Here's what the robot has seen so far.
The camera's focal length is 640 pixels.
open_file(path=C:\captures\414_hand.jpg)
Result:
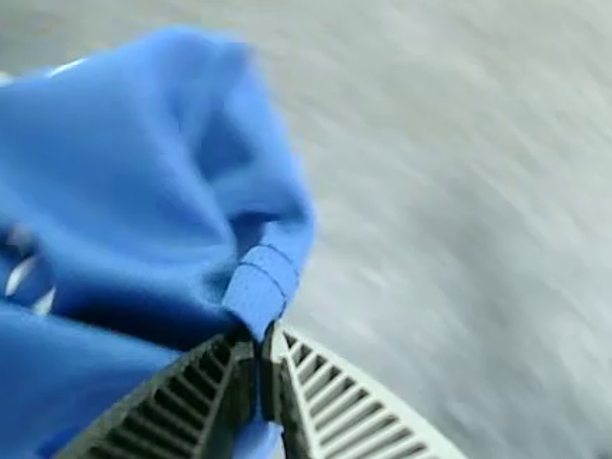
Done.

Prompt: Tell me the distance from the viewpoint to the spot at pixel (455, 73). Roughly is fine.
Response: 12 inches

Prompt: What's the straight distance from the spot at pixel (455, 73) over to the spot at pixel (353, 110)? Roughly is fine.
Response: 2 inches

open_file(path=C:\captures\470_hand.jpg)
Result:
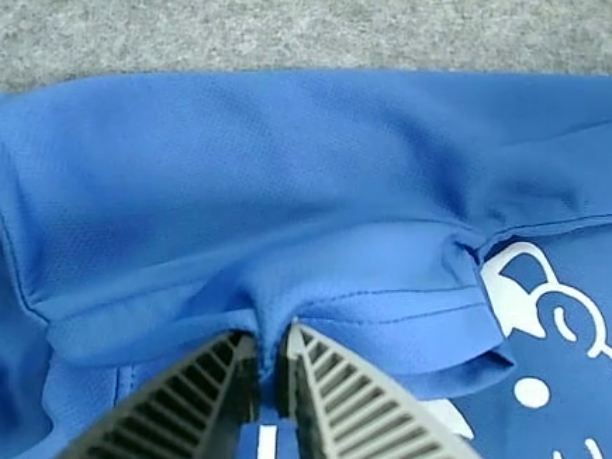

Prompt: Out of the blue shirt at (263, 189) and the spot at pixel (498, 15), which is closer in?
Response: the blue shirt at (263, 189)

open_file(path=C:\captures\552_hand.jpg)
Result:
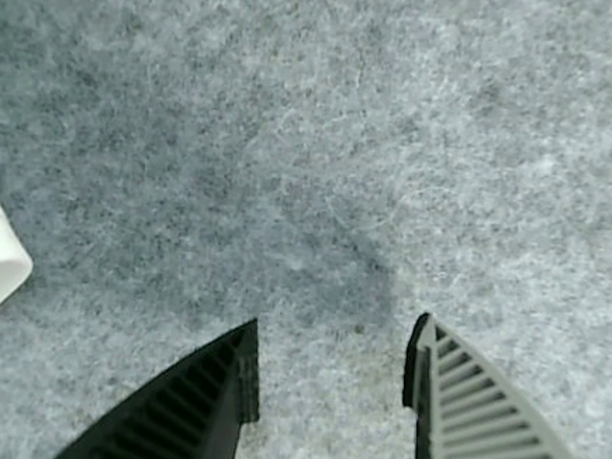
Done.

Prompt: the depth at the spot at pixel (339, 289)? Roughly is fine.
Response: 5 inches

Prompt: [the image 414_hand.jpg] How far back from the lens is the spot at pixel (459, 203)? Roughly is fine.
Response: 12 inches

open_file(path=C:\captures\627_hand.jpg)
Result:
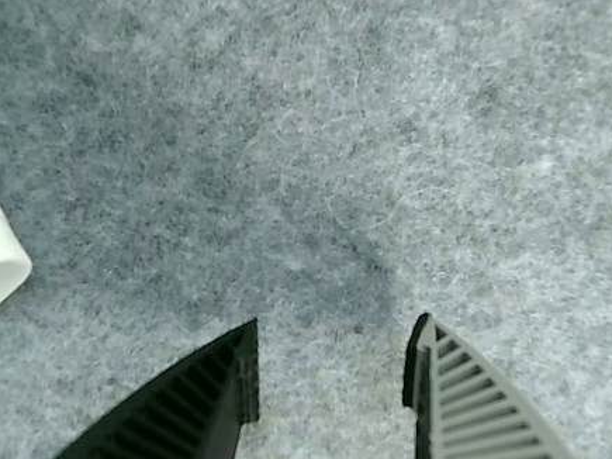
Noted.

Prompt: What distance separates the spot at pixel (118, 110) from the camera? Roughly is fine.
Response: 5 inches

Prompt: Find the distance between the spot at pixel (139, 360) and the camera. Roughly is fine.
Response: 5 inches

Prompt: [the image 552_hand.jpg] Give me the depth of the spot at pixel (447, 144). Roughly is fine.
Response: 5 inches

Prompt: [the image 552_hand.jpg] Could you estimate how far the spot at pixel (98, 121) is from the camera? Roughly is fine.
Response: 5 inches

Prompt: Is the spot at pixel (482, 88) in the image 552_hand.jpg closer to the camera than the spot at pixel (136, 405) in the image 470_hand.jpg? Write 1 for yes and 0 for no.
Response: 0

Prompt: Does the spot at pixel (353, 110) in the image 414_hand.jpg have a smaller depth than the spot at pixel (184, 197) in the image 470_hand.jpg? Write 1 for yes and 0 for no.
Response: 0

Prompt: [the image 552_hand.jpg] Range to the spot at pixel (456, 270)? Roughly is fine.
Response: 5 inches

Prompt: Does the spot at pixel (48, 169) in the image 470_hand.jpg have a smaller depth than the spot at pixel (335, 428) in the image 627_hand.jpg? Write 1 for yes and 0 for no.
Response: 0

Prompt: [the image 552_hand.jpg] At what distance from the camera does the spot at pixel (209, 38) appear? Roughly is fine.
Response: 5 inches

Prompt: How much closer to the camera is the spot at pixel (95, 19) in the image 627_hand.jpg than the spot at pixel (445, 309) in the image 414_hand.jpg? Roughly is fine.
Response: 6 inches

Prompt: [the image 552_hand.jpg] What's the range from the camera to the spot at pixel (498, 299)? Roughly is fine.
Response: 5 inches

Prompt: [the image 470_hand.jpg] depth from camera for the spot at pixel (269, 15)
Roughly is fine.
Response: 8 inches

